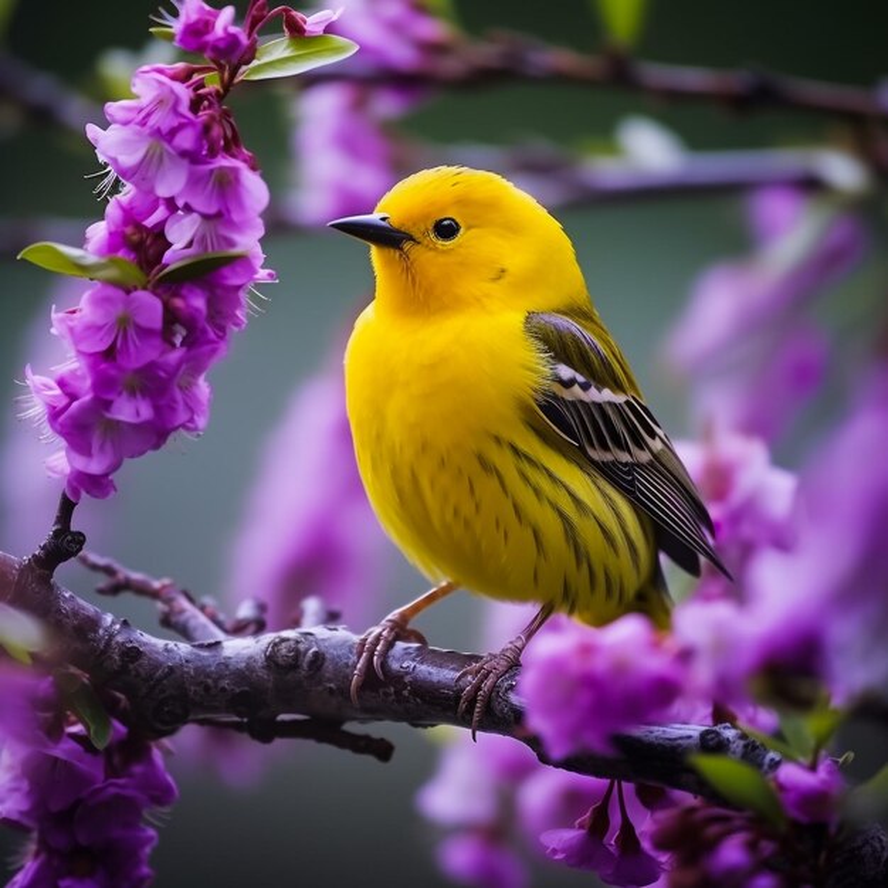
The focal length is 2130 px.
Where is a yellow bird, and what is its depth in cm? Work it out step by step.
Position in the image: (504, 422)
Endpoints: (419, 175), (576, 617)
Apparent size = √((576 - 419)² + (617 - 175)²) = 469 px
Physical size ≈ 7.7 cm
Depth = focal length × physical size / apparent size = 2130 × 7.7 / 469 = 35.0 cm
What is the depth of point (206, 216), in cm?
24.7
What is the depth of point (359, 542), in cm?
37.7
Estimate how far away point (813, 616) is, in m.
0.221
